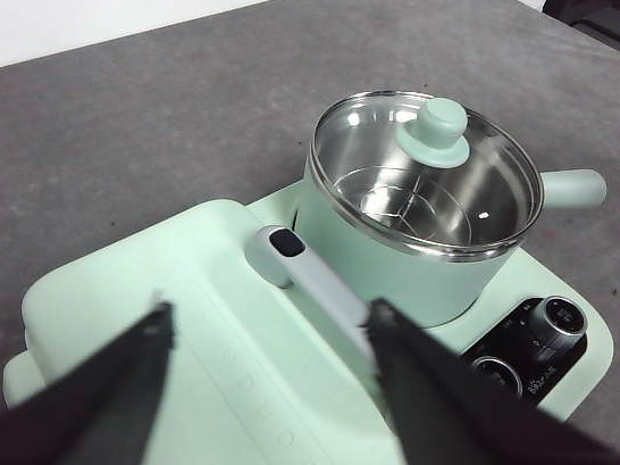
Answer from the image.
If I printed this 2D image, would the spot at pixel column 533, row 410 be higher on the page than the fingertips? no
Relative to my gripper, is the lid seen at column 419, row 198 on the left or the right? right
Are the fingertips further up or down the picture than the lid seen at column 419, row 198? down
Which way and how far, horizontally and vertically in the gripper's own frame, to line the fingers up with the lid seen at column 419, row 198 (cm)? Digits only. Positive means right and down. 11.5, 7.6
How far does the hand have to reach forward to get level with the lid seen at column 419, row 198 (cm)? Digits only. 27.6
